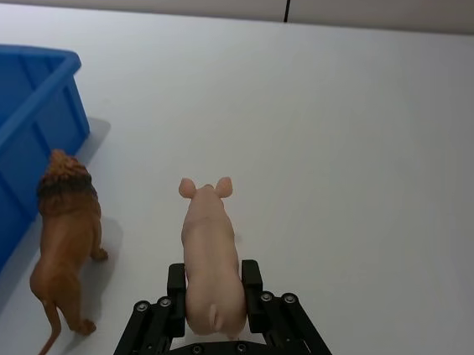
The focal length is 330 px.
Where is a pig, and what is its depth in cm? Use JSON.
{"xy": [207, 240], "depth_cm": 16.4}
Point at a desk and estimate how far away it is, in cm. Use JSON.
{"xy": [348, 138], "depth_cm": 29.3}
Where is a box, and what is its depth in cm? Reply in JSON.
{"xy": [8, 167], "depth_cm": 20.7}
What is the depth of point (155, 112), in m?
0.326
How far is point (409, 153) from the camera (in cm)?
27.9
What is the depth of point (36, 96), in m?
0.223
